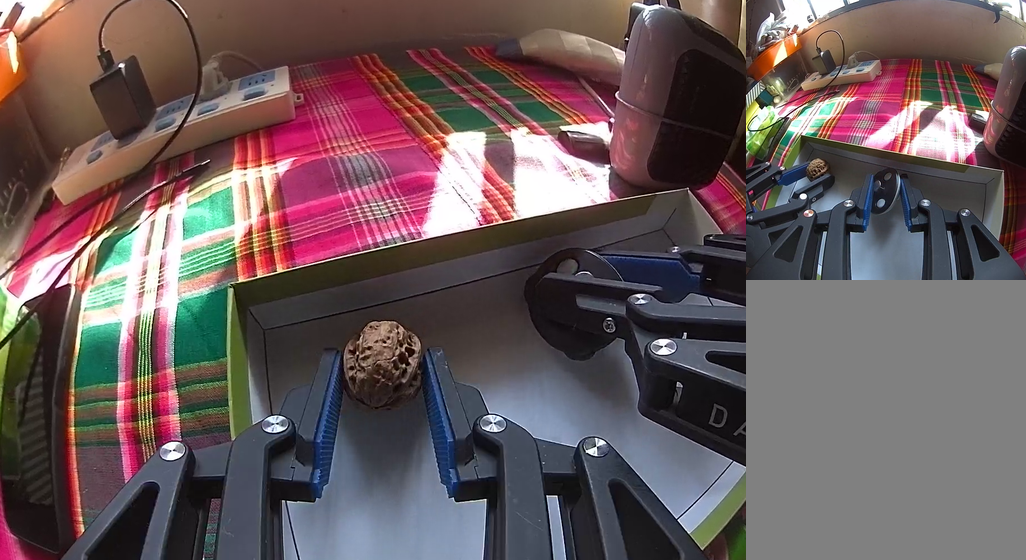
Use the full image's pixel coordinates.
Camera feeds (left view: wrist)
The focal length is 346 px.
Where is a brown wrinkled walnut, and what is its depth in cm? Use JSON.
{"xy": [380, 366], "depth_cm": 10.1}
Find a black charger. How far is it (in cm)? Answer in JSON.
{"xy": [123, 99], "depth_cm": 20.1}
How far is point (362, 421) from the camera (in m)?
0.117
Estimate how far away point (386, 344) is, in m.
0.106
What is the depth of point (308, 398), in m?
0.090
